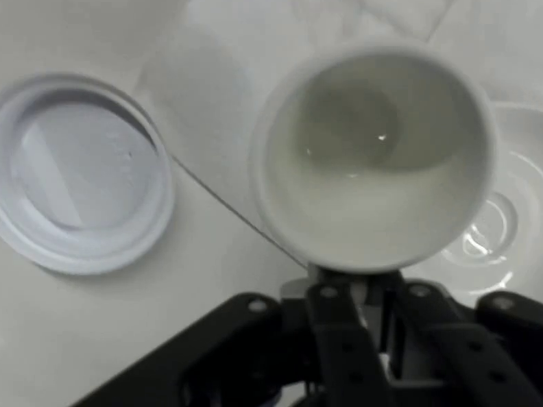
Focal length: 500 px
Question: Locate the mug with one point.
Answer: (x=364, y=218)

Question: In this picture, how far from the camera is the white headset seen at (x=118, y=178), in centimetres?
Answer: The camera can't see the white headset from here.

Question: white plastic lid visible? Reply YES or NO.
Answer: YES

